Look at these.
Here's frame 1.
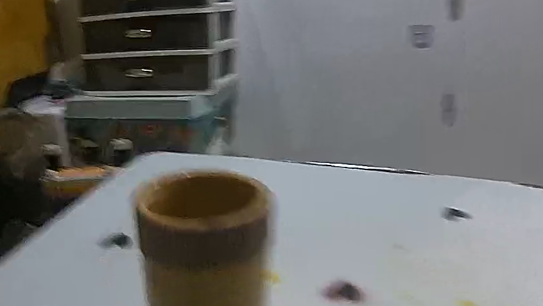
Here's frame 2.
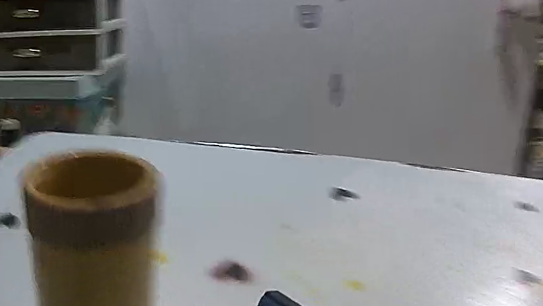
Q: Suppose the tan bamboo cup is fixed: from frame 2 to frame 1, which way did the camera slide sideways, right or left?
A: Left.
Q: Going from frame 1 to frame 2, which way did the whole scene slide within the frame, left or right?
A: Left.
